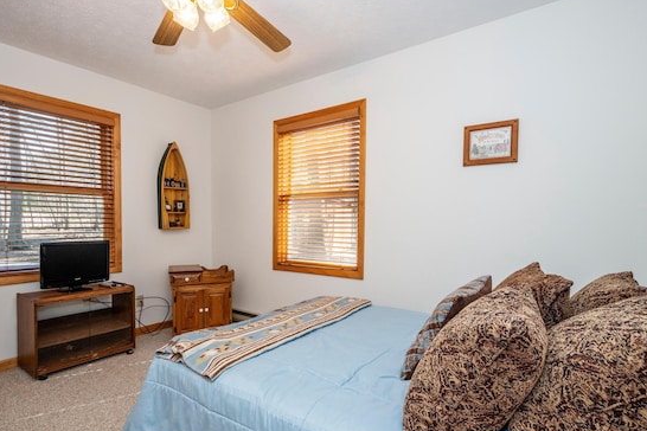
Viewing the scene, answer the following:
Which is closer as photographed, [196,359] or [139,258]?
[196,359]

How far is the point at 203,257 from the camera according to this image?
4.16 metres

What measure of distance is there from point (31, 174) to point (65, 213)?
43 cm

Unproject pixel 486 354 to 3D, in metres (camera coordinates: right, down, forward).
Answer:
(0.43, 0.37, 0.88)

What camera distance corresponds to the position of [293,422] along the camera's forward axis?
1.11 meters

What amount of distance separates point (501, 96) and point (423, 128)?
563mm

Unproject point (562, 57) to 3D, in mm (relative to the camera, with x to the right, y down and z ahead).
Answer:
(1510, -1001, 2178)

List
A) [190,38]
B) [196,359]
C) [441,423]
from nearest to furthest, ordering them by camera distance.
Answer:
[441,423] < [196,359] < [190,38]

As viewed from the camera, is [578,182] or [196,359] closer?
[196,359]

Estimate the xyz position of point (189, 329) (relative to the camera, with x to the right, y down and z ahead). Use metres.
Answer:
(-1.38, 1.17, 3.35)

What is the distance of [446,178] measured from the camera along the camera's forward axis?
2588mm

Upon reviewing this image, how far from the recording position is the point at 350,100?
10.1 feet

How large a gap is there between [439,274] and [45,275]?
316 cm

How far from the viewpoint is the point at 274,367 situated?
140 cm

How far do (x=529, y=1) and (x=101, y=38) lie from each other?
120 inches

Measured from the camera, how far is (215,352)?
1.47 m

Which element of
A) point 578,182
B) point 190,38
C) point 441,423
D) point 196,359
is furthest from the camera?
point 190,38

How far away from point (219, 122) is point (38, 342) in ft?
9.34

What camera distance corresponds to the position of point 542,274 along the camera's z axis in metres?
1.73

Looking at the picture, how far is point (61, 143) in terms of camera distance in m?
3.06

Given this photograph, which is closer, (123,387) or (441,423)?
(441,423)

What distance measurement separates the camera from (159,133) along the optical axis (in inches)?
147

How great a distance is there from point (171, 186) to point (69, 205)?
956mm
